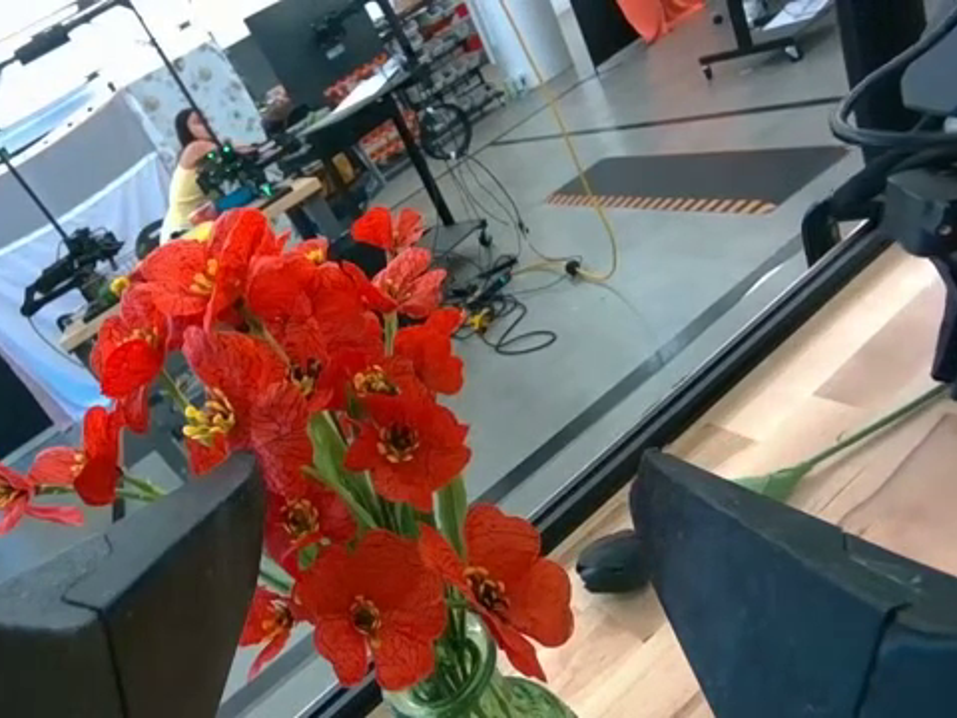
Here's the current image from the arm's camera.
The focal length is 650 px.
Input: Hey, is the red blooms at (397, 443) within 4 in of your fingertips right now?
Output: yes
